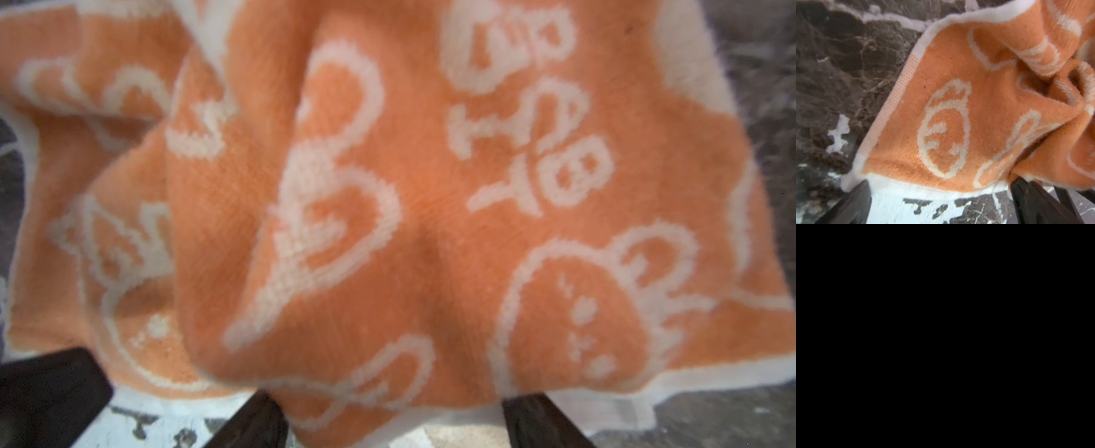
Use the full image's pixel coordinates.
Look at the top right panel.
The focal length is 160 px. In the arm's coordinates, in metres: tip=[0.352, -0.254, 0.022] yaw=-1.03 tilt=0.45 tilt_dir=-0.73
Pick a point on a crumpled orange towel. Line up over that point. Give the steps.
Crumpled orange towel: at (971, 104)
Spot straight below the gripper: (934, 171)
Error right in the picture ≈ 0.026 m
Error up in the picture ≈ 0.041 m
Picture right, in the arm's axes = (cos(yaw), sin(yaw)) = (cos(-1.03), sin(-1.03)) = (0.515, -0.857)
Picture up, in the arm's axes = (-sin(yaw), cos(yaw)) = (0.857, 0.515)
Move = error right × picture right + error up × picture up = 0.026 × (0.515, -0.857) + 0.041 × (0.857, 0.515) = (0.049, -0.001) m
Goal = tip + move = (0.352, -0.254) + (0.049, -0.001) = (0.401, -0.255) m
Length of the move = √(0.049² + (-0.001)²) = 0.049 m
Lined up before the move (within 0.02 m)? 0.049 ≥ 0.02, so no
